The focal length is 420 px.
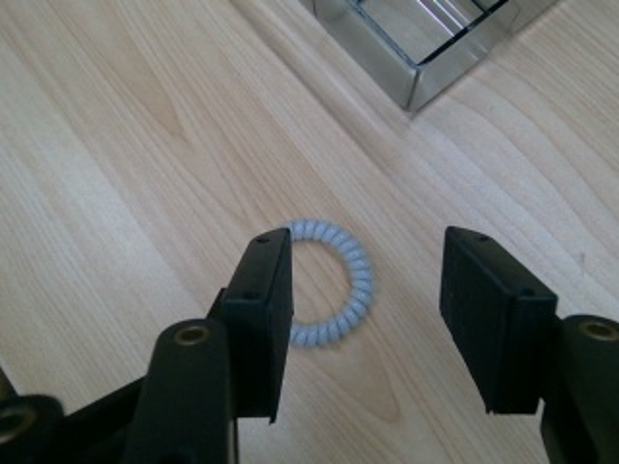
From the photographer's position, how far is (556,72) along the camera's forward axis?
0.187m

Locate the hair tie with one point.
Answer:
(339, 281)

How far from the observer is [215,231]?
18.6 centimetres

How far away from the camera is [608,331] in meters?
0.065

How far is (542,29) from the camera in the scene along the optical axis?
0.192 metres

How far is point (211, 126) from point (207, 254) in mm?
59

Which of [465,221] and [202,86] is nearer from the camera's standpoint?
[465,221]

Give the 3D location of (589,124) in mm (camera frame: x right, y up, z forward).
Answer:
(126, 48, 182)

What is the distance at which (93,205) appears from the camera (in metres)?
0.193

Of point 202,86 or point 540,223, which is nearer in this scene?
point 540,223

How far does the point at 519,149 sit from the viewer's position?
182 millimetres

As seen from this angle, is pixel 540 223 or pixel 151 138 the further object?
pixel 151 138

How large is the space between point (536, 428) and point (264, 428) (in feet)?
0.357

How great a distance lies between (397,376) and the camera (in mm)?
169

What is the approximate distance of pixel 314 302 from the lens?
0.177m

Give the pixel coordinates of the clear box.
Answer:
(426,45)

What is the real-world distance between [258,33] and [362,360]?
0.519ft

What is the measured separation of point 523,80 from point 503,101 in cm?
1.4

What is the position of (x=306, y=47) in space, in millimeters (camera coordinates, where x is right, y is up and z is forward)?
(-1, 88, 199)
